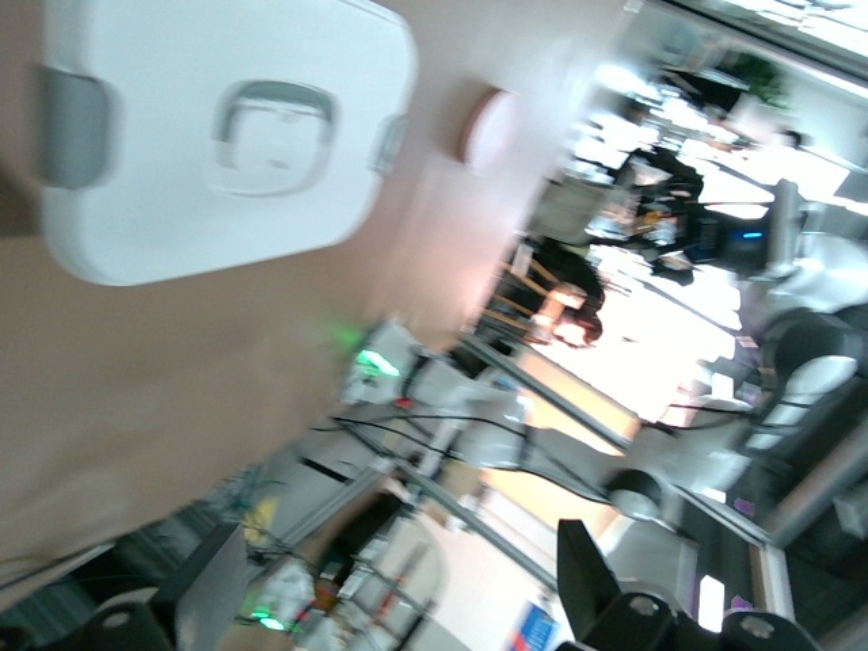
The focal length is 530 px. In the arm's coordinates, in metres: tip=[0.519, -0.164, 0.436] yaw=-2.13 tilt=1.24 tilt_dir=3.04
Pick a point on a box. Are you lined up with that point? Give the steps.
Box: pixel (223, 129)
Going straight down, the gripper lands: left of the picture
Gap right in the picture ≈ 0.138 m
Gap up in the picture ≈ -0.095 m
Picture right, in the arm's axes = (cos(yaw), sin(yaw)) = (cos(-2.13), sin(-2.13)) = (-0.531, -0.848)
Picture up, in the arm's axes = (-sin(yaw), cos(yaw)) = (0.848, -0.531)
Move = gap right × picture right + gap up × picture up = 0.138 × (-0.531, -0.848) + (-0.095) × (0.848, -0.531) = (-0.154, -0.067) m
Target = tip + move = (0.519, -0.164) + (-0.154, -0.067) = (0.365, -0.231) m
Distance to move = √((-0.154)² + (-0.067)²) = 0.168 m
Lined up (within 0.02 m)? 0.168 ≥ 0.02, so no
